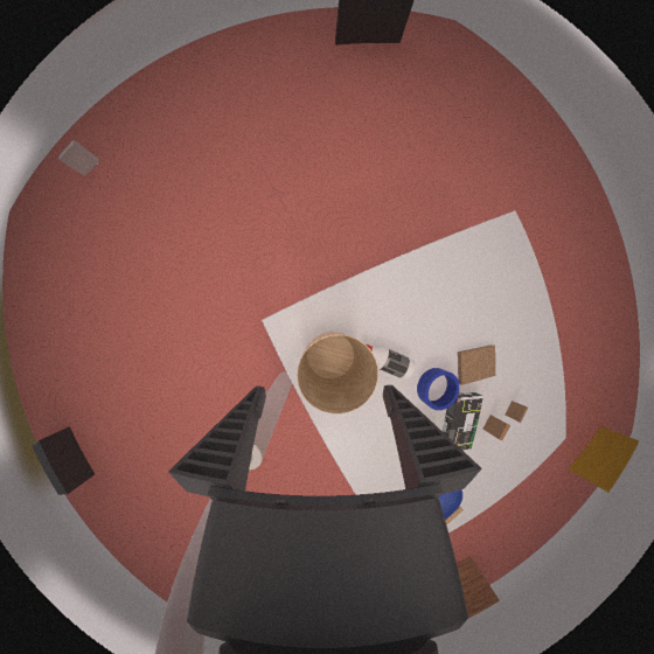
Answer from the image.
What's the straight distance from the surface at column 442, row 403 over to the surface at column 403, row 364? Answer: Around 15.5 cm.
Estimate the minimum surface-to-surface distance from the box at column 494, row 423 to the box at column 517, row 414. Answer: Around 4.9 cm.
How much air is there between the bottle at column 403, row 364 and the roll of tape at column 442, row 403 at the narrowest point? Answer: Around 4.6 cm.
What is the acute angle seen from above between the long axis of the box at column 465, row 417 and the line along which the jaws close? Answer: Around 86 deg.
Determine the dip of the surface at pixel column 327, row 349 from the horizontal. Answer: Around 0 deg.
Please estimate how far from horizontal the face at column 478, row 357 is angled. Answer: Around 0 deg.
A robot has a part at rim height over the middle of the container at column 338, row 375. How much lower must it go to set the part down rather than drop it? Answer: Around 19.5 cm.
